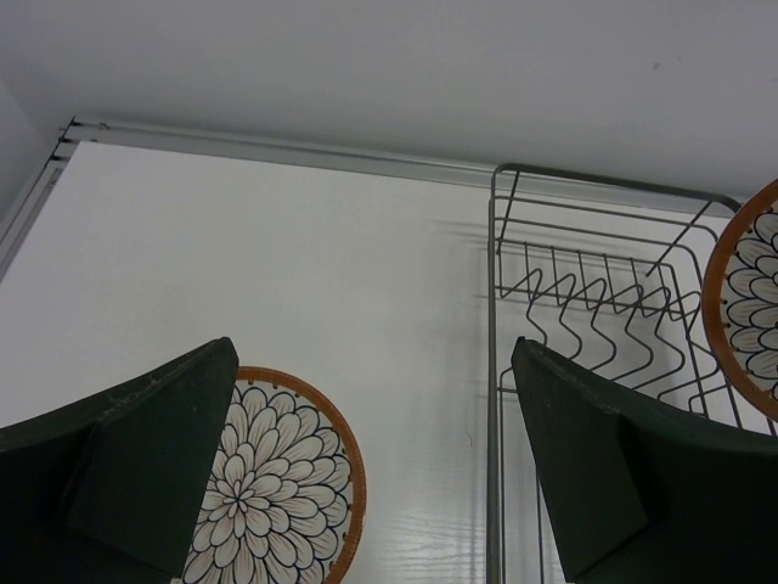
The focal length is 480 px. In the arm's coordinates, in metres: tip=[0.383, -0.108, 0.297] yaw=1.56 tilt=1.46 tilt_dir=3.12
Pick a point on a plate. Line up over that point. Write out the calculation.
Plate: pixel (282, 514)
Where the gripper would land: (340, 504)
Gap right in the image ~ -0.045 m
Gap up in the image ~ -0.005 m
Image right, in the arm's axes = (cos(yaw), sin(yaw)) = (cos(1.56), sin(1.56)) = (0.011, 1.000)
Image up, in the arm's axes = (-sin(yaw), cos(yaw)) = (-1.000, 0.011)
Move = gap right * image right + gap up * image up = -0.045 * (0.011, 1.000) + (-0.005) * (-1.000, 0.011) = (0.005, -0.045) m
Target = tip + move = (0.383, -0.108) + (0.005, -0.045) = (0.388, -0.153) m
Distance to move = sqrt(0.005**2 + (-0.045)**2) = 0.045 m
Lined up already (within 0.02 m)? 0.045 >= 0.02, so no
